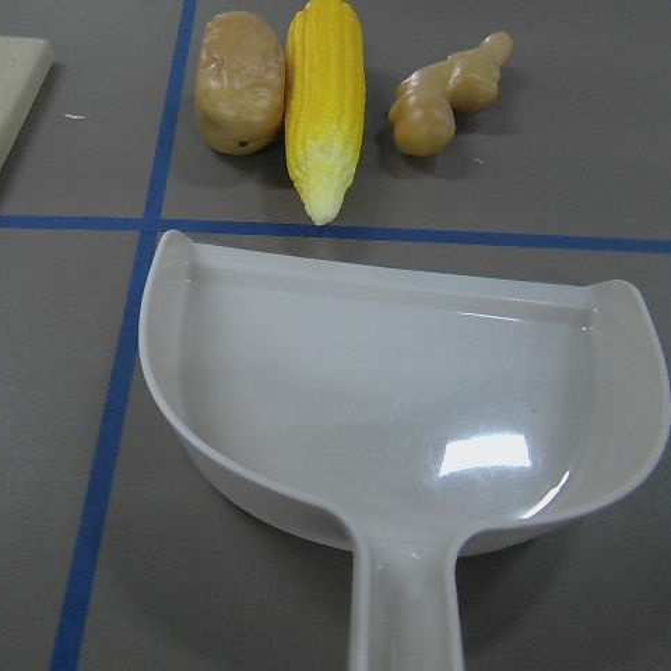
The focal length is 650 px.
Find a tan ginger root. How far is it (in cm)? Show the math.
Location: (460, 83)
Endpoints: (428, 65), (471, 111)
Apparent span = √((471 − 428)² + (111 − 65)²) = 63 px
True span ≈ 3.9 cm
Depth = focal length × true span ÷ apparent span = 650 × 3.9 ÷ 63 = 40.2 cm
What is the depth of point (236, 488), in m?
0.24
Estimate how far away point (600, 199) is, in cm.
38.7
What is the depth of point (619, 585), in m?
0.25
